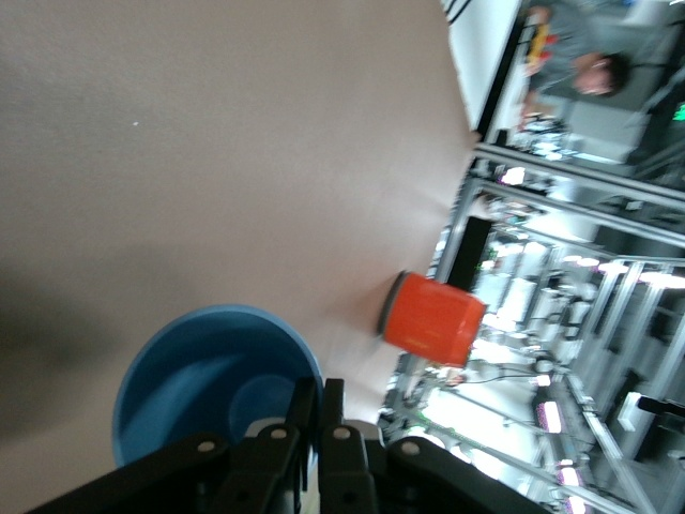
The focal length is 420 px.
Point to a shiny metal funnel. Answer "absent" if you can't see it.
absent
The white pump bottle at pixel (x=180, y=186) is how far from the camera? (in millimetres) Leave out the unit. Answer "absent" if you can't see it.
absent
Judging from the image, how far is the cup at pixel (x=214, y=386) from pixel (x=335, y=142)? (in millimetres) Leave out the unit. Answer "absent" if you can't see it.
307
